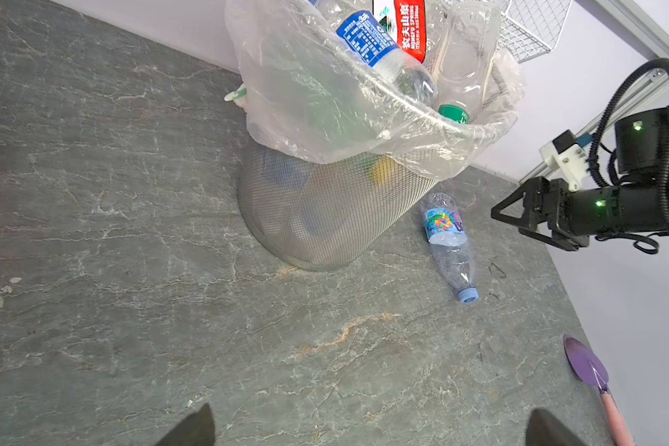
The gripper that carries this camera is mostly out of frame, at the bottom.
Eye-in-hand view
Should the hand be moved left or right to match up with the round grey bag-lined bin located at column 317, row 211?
Left for the round grey bag-lined bin located at column 317, row 211.
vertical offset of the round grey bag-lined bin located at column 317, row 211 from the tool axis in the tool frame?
The gripper's vertical error to the round grey bag-lined bin located at column 317, row 211, expressed in its own frame, is 2.1 inches down.
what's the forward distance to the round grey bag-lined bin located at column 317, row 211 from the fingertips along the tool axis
11.3 inches.
